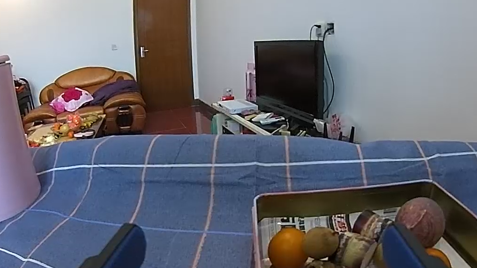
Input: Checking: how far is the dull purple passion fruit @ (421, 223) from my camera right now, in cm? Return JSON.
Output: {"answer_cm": 20.1}
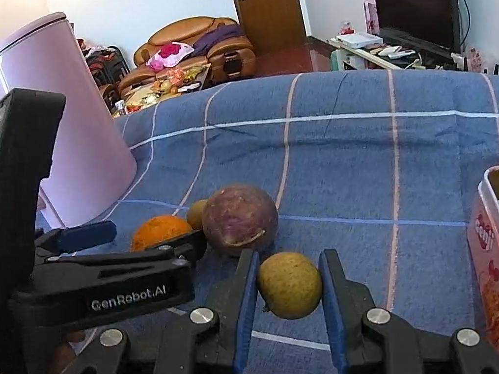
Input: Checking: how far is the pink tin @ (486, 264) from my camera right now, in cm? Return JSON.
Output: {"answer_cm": 13.2}
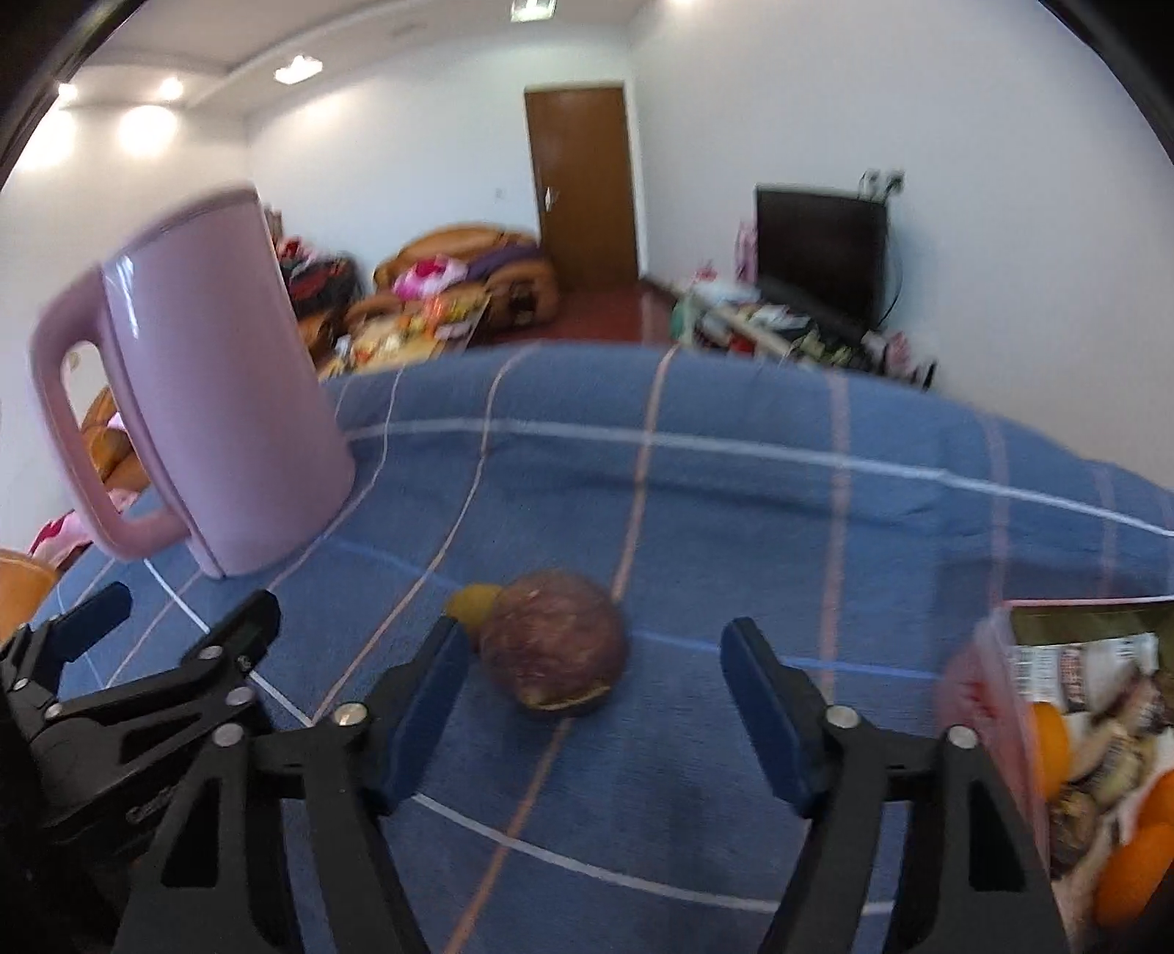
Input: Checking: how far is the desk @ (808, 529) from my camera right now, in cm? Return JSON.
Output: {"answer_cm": 17.9}
